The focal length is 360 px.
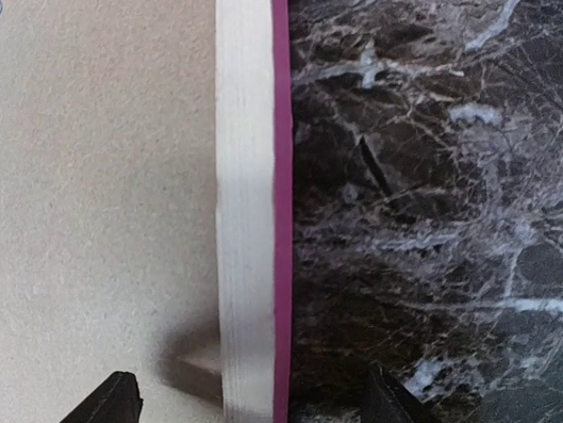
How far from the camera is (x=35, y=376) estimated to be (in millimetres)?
125

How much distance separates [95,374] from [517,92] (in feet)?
0.55

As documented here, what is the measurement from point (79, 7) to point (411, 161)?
0.12m

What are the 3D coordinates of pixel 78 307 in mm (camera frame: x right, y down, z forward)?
(-73, 35, 115)

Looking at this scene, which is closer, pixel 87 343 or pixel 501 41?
pixel 501 41

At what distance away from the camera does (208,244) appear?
103 millimetres

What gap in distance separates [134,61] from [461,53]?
3.81 inches

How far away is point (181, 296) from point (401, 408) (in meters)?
0.07

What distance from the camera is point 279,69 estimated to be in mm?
89

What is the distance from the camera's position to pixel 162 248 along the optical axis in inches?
4.17

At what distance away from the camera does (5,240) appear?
12.1 centimetres

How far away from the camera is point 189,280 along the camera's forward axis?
0.10 m

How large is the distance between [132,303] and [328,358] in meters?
0.07

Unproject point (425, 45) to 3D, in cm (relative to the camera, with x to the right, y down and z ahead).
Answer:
(4.0, -4.4, 8.7)

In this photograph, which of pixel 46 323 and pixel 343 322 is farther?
pixel 46 323

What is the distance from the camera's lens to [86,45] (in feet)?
0.34

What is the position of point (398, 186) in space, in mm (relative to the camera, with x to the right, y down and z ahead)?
(31, -6, 93)

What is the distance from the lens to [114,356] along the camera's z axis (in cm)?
11.4

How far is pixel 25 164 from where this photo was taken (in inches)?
4.52

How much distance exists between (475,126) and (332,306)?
6.3 centimetres
